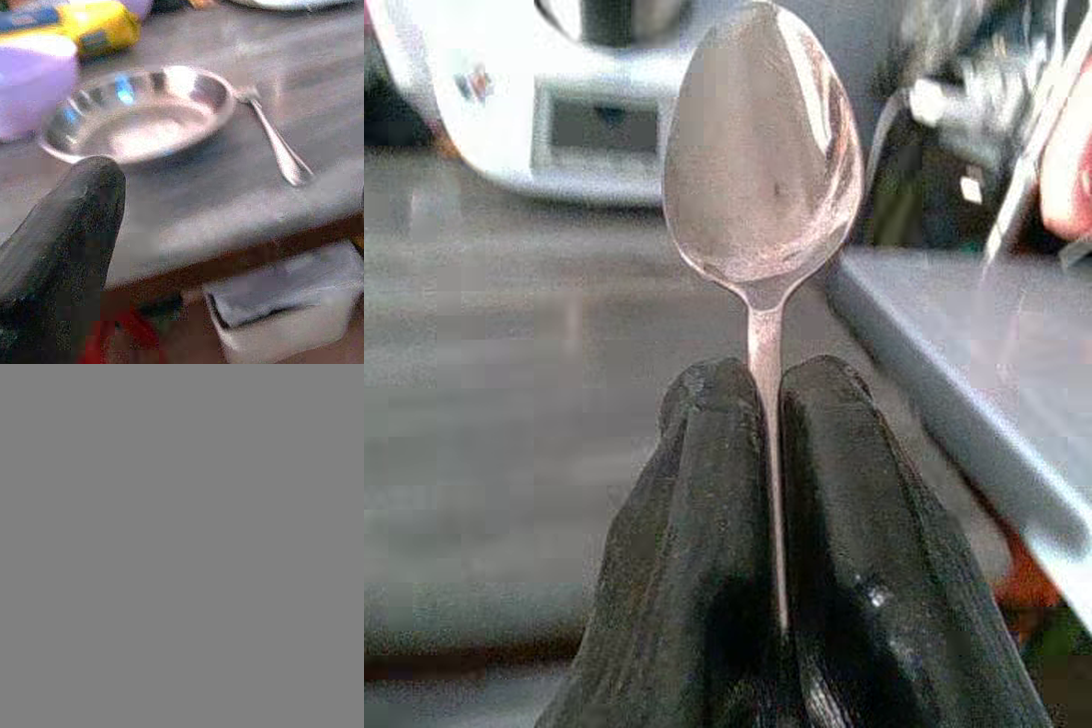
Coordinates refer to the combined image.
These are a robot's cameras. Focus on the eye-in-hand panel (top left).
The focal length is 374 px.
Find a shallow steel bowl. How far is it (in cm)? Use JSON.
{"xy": [139, 113], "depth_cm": 33.5}
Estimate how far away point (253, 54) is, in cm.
45.0
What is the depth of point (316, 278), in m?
0.72
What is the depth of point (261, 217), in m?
0.23
